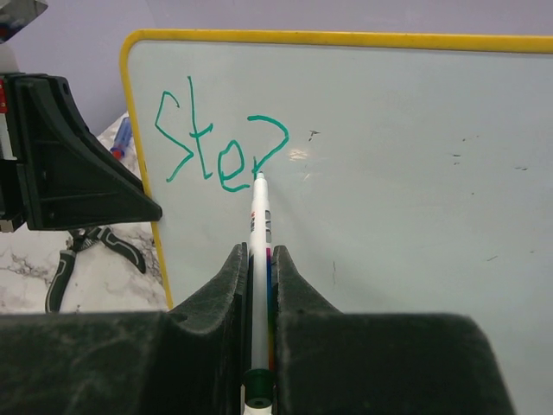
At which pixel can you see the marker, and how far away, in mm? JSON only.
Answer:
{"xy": [259, 225], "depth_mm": 155}

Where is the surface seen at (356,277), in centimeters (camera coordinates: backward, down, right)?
(-20.9, 4.2, 4.8)

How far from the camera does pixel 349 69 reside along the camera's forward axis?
0.160 meters

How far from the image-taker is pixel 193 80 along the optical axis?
20.2cm

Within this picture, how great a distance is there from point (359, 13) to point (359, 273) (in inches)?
18.02

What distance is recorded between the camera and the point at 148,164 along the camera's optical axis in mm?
250

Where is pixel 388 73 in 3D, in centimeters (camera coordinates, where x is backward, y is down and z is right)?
(-15.3, -6.2, 5.0)

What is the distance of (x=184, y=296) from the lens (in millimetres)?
302

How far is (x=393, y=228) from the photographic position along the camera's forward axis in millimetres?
183

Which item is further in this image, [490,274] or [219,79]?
[219,79]

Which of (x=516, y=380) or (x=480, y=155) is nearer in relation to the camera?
(x=480, y=155)

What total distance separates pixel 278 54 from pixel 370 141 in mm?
64

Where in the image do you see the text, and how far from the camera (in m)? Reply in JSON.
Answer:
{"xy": [200, 148], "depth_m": 0.221}

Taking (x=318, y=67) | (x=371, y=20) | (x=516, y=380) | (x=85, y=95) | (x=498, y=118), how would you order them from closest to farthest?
1. (x=498, y=118)
2. (x=318, y=67)
3. (x=516, y=380)
4. (x=371, y=20)
5. (x=85, y=95)

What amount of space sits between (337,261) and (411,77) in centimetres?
11.1

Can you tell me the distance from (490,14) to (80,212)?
0.520m

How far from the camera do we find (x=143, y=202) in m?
0.257

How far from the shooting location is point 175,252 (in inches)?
11.06

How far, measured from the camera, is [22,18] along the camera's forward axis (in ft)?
0.672
